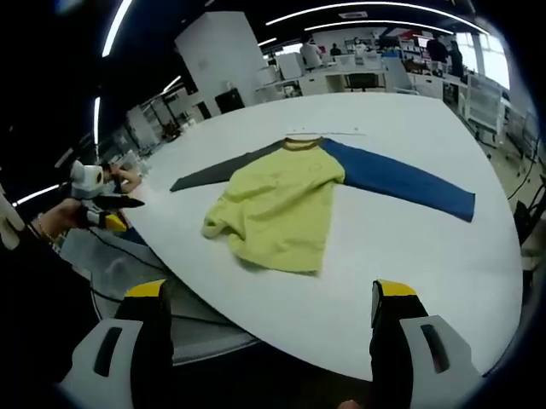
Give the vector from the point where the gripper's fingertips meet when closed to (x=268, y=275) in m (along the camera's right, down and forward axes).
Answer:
(-0.014, 0.057, 0.143)

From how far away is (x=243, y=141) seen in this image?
0.718m

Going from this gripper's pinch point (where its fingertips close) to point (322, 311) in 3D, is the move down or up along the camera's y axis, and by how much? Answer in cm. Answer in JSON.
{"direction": "down", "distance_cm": 8.6}

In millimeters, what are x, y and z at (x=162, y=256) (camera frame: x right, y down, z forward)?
(-274, 131, 389)

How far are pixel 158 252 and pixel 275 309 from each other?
35.6 cm

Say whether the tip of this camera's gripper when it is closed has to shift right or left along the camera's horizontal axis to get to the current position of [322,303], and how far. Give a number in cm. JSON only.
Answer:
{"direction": "right", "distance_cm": 5.8}

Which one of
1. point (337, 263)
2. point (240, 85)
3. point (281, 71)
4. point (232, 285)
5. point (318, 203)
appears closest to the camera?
point (337, 263)

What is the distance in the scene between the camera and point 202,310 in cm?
25.6

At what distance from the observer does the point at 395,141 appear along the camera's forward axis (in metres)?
0.396

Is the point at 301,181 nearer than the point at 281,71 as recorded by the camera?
Yes

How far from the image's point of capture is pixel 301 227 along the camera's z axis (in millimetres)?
312

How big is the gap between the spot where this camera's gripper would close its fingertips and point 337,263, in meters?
0.149

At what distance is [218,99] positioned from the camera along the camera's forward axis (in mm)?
2578

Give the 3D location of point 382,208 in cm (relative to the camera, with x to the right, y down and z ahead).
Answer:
(20.1, 0.7, 27.8)

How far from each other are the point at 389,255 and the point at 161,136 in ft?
20.783

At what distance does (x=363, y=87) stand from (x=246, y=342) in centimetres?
349.5

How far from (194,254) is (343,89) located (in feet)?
10.418

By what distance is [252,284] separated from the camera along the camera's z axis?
268mm

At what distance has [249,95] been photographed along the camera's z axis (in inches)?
107.55

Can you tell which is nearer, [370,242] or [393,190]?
[370,242]

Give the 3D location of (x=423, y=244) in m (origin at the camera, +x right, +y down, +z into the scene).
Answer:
(0.238, 0.061, 0.200)

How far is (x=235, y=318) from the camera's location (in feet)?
0.760

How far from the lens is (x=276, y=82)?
2212 millimetres

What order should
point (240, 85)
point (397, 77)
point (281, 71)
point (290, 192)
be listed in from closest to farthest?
point (290, 192), point (397, 77), point (281, 71), point (240, 85)

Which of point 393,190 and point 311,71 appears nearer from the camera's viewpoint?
point 393,190

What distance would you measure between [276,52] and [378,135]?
551.9cm

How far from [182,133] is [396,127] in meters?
1.836
